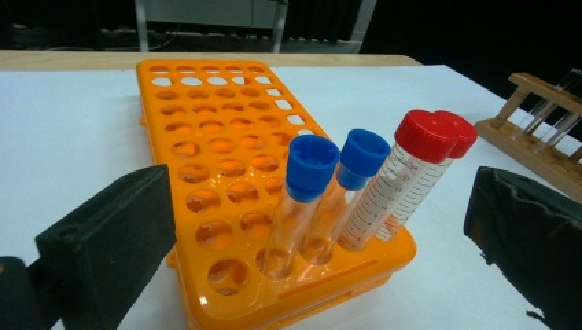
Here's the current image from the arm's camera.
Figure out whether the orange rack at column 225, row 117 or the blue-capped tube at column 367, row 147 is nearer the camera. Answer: The blue-capped tube.
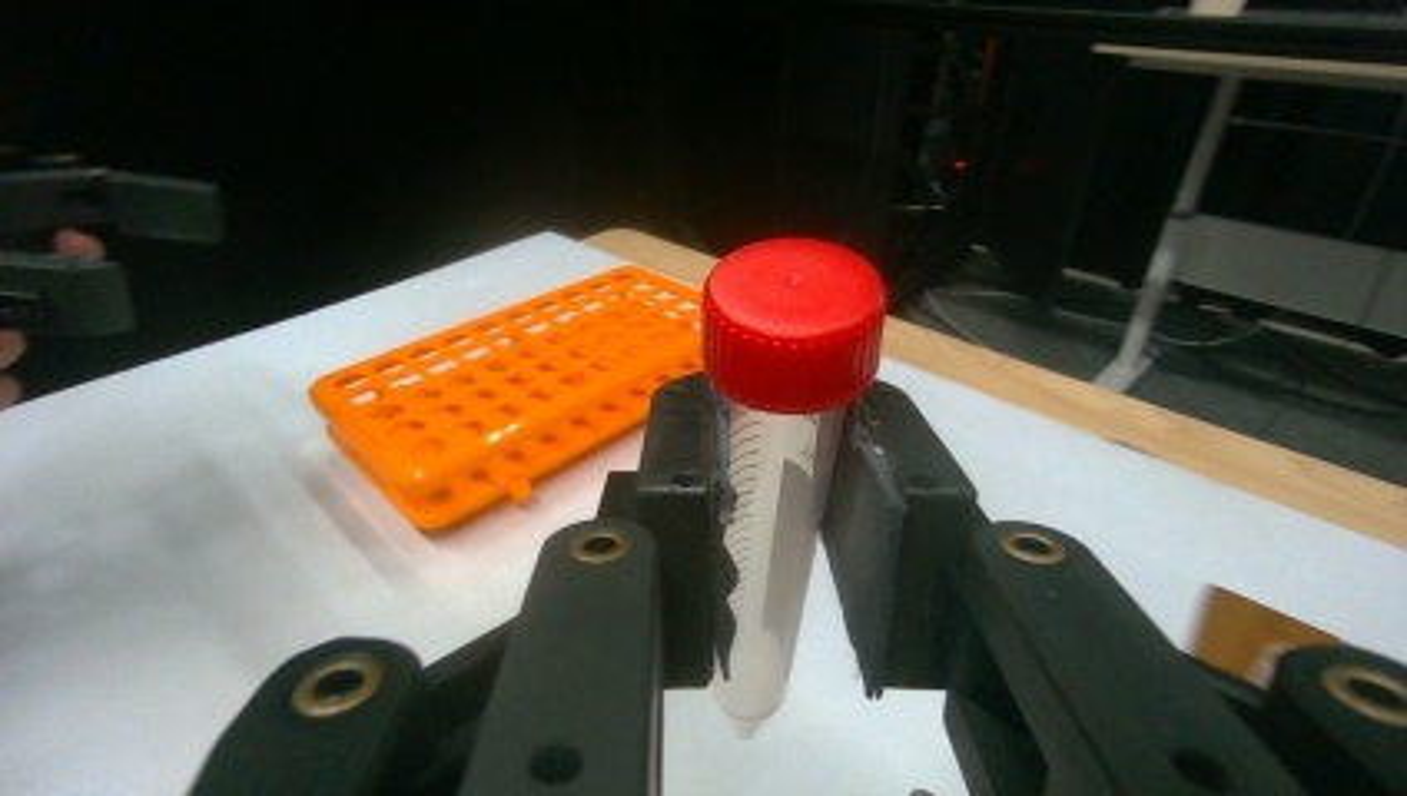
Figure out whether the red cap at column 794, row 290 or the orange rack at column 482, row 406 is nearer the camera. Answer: The red cap.
